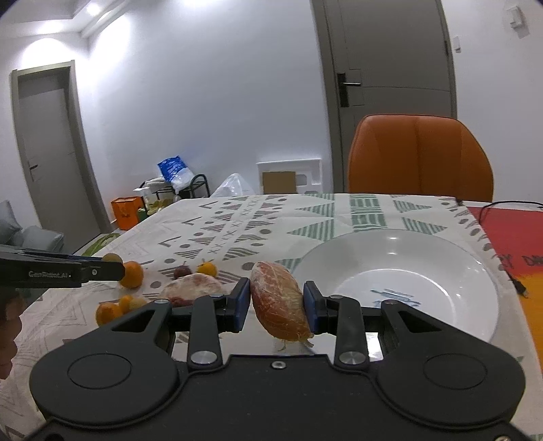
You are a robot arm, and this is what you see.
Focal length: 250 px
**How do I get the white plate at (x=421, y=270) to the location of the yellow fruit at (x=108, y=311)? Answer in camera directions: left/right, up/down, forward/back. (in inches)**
14.3 inches left, 1.9 inches down, 1.0 inches back

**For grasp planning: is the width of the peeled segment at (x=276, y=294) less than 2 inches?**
yes

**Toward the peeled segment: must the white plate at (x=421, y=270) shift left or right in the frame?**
left

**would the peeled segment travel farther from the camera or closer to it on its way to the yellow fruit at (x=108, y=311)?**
farther

